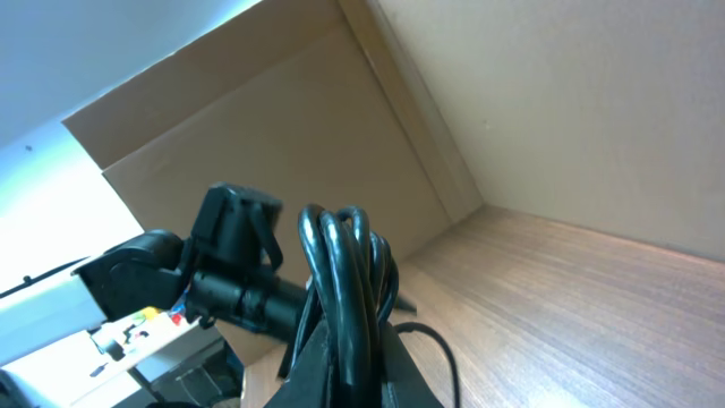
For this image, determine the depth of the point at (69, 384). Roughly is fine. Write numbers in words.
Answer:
Two hundred twelve centimetres
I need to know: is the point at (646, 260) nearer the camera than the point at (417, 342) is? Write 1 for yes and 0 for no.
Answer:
1
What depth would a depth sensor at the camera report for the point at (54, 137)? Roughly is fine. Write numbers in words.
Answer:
Two hundred six centimetres
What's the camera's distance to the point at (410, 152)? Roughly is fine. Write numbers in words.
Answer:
Ninety-eight centimetres
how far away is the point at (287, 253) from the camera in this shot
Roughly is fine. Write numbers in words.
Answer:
Ninety-five centimetres
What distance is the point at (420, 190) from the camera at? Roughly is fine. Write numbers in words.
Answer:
One hundred centimetres
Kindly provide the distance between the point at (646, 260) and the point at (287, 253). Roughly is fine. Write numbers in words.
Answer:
Seventy-four centimetres
